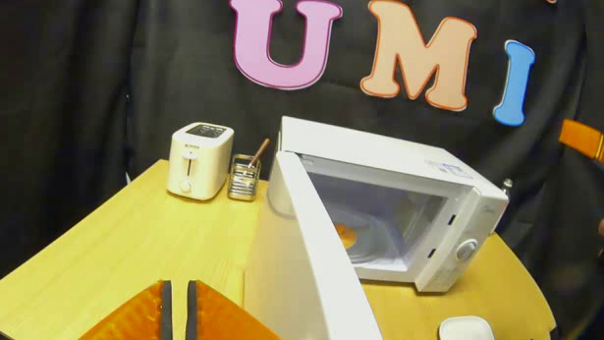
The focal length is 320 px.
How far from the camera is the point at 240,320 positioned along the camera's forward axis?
11.1 cm

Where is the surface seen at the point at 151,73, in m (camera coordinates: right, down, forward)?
(-0.447, -0.343, 0.842)

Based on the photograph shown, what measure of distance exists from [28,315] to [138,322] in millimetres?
362

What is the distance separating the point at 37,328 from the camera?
0.814ft

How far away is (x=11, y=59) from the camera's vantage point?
1.253 ft

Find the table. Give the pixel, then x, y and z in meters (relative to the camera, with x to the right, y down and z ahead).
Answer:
(132, 251), at (-0.288, 0.172, 0.482)

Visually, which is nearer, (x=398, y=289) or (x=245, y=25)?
(x=398, y=289)

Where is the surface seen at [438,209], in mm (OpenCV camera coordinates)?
(257, 82, 534)

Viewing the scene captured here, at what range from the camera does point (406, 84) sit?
881mm

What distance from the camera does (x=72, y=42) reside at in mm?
544

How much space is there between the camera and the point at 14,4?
336 millimetres

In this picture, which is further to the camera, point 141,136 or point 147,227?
point 141,136

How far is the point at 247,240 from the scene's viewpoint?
2.074ft

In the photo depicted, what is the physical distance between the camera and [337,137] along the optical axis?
0.613 meters

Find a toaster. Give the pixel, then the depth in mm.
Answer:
(198, 158), 684 mm

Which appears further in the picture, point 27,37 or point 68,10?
point 68,10

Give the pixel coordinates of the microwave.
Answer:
(387,211)

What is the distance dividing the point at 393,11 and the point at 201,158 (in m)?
0.732

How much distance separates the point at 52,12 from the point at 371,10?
0.855 metres

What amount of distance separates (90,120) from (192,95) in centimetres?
32.9
